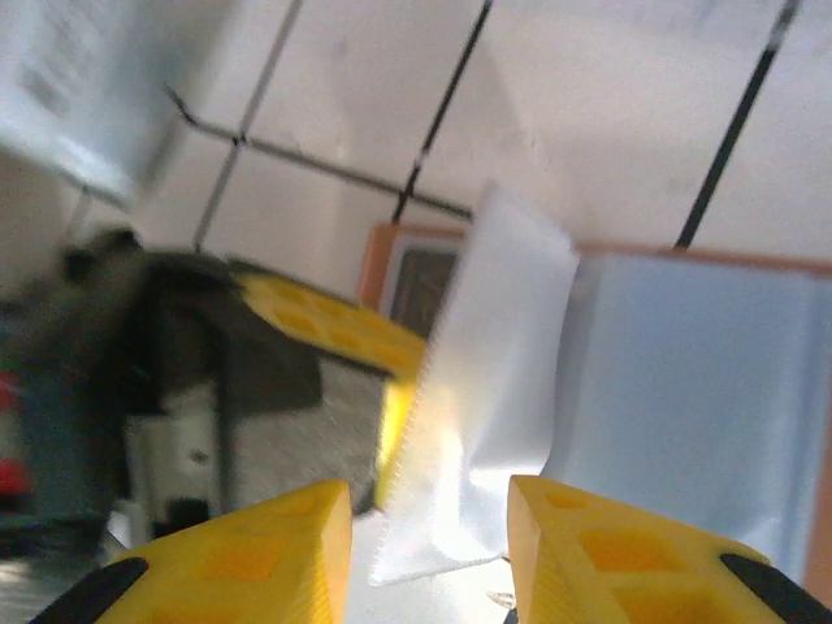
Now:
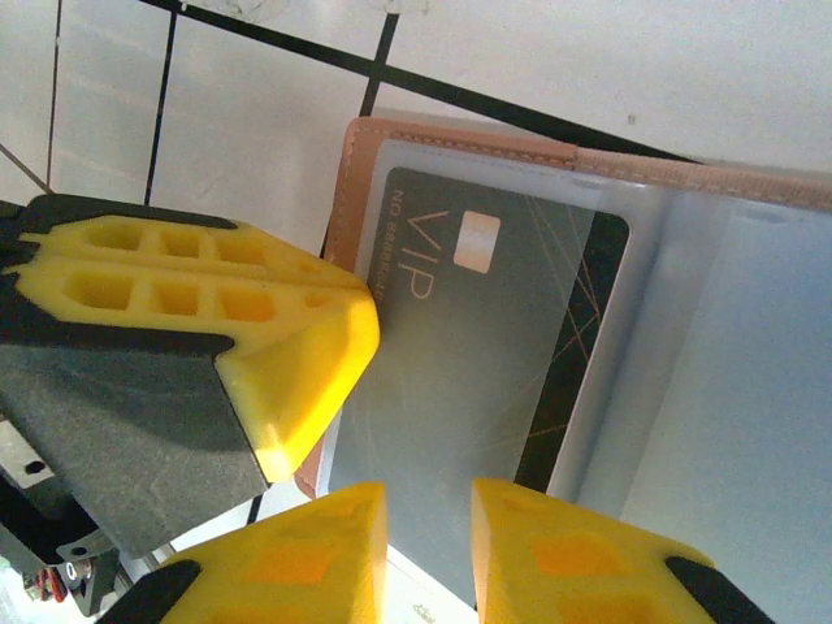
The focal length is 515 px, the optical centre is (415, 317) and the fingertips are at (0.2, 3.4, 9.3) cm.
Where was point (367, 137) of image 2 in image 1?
[385, 231]
